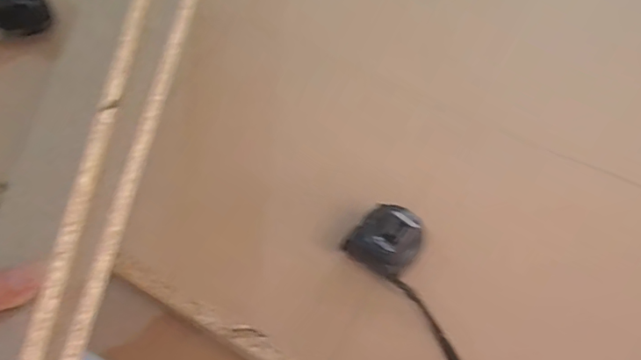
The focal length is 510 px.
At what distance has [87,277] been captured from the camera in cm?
34.0

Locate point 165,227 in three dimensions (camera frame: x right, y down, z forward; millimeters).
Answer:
(-145, 45, 477)

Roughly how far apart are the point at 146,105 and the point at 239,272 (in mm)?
168

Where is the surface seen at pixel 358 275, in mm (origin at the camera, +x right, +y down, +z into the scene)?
(35, 89, 475)

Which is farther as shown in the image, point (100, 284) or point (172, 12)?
point (172, 12)

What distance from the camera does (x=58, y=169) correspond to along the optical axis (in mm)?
369

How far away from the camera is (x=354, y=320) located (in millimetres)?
452

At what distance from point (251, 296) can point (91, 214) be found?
0.159 meters

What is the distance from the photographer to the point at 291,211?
53.0cm

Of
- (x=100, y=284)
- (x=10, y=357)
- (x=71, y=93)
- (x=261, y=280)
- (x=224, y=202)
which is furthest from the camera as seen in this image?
(x=224, y=202)

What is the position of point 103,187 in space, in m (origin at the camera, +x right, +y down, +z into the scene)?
(-0.161, 0.006, 0.379)

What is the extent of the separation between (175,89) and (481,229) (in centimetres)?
38.1

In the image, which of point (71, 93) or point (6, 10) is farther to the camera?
point (6, 10)

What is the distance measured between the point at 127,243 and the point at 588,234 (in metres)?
0.455

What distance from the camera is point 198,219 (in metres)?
0.495

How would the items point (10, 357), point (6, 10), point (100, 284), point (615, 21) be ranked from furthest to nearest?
point (615, 21) → point (6, 10) → point (100, 284) → point (10, 357)

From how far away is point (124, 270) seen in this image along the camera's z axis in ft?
1.344

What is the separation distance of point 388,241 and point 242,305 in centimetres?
14.0

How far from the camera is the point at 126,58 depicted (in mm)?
445

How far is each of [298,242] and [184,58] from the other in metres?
0.274

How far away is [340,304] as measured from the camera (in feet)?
1.509

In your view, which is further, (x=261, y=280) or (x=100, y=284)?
(x=261, y=280)

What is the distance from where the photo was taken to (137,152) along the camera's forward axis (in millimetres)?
403
